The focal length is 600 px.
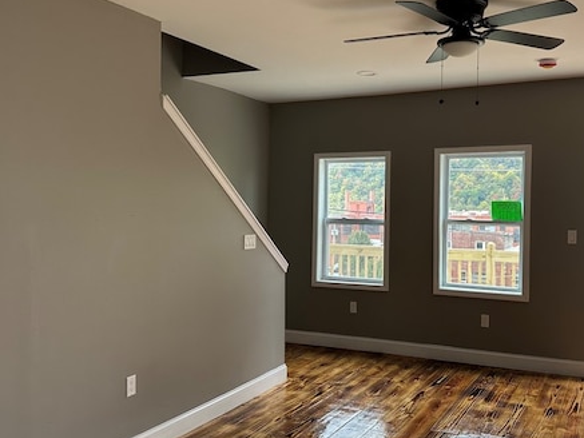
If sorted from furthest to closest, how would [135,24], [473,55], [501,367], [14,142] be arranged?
[501,367]
[473,55]
[135,24]
[14,142]

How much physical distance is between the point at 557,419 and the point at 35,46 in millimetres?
3890

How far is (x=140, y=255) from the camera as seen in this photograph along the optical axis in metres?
3.54

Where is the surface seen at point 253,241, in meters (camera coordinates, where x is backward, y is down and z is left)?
(-4.54, 0.17, 0.29)

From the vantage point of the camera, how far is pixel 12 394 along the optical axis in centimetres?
285

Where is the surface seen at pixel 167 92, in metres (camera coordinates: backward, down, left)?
(-5.07, -1.05, 1.02)

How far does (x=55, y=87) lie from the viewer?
9.95 ft

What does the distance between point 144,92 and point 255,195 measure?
293 centimetres

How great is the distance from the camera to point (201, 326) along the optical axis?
4037 mm

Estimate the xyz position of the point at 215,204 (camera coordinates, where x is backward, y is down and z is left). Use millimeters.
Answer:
(-4102, -95, 509)

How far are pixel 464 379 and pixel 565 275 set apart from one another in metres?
1.27

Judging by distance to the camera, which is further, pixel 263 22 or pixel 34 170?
pixel 263 22

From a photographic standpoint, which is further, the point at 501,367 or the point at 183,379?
the point at 501,367

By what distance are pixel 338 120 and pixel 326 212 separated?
0.98 metres

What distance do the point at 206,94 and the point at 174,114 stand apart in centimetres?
193

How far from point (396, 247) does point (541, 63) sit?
2239mm

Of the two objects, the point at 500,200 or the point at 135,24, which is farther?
the point at 500,200

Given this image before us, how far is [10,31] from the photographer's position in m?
2.82

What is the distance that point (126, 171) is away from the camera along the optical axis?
3.43 metres

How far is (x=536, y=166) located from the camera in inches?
203

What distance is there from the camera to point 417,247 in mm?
5751

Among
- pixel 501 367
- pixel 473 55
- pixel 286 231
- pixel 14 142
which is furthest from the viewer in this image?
pixel 286 231

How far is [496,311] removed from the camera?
5.37 m
